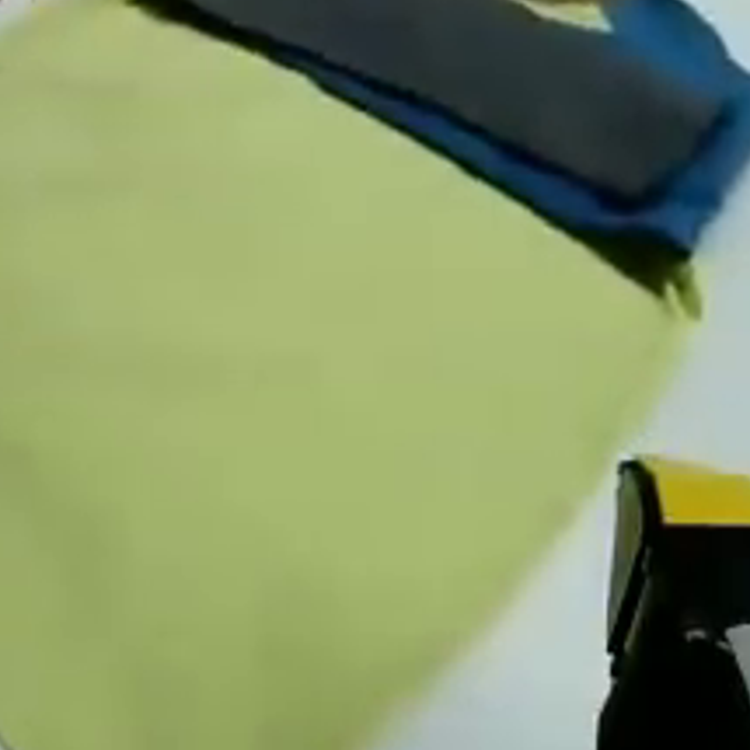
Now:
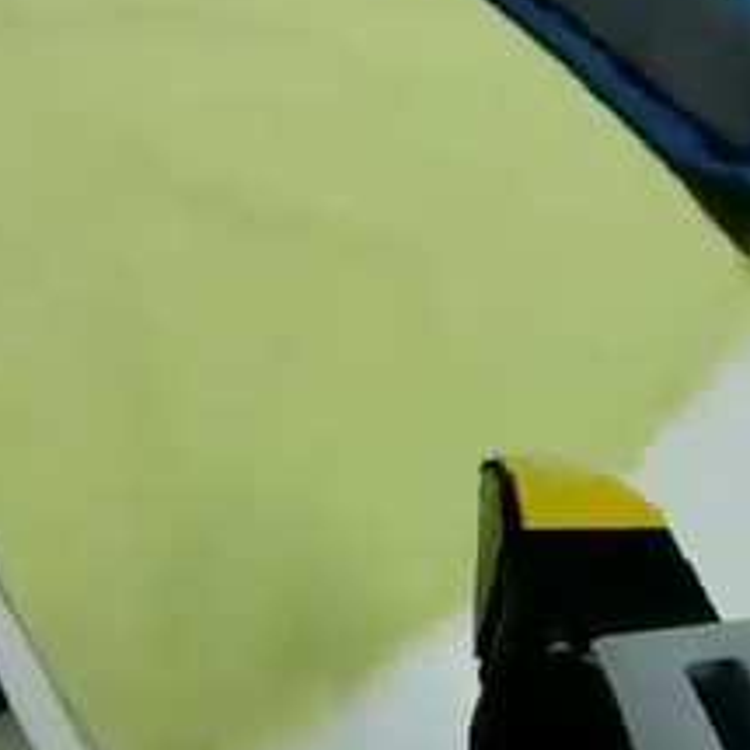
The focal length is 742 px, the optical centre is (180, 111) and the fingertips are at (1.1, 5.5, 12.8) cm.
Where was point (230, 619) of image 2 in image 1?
[211, 727]
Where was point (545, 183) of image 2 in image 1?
[443, 278]
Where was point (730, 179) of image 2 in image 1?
[629, 229]
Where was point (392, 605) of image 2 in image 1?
[365, 687]
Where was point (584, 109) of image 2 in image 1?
[474, 198]
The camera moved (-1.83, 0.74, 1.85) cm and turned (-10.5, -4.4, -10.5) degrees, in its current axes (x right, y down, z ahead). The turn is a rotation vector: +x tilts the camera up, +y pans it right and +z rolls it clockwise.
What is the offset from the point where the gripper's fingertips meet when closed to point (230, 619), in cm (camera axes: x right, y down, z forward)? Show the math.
Match in image 1: (211, 727)
Lens distortion: too large to triangulate
Estimated depth: about 14.2 cm
Right of the camera: about 1.1 cm
Down from the camera: about 11.7 cm
Offset = (right, down, depth) - fingertips = (1.1, 11.7, 14.2) - (1.1, 5.5, 12.8) = (0.0, 6.2, 1.4) cm
Between the fingers? no
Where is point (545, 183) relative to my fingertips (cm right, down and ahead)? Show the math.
Match in image 1: (443, 278)
Lens distortion: too large to triangulate
Estimated depth: about 21.7 cm
Right of the camera: about 11.7 cm
Down from the camera: about 2.3 cm
Offset = (right, down, depth) - fingertips = (11.7, 2.3, 21.7) - (1.1, 5.5, 12.8) = (10.6, -3.2, 8.9) cm
Between the fingers? no
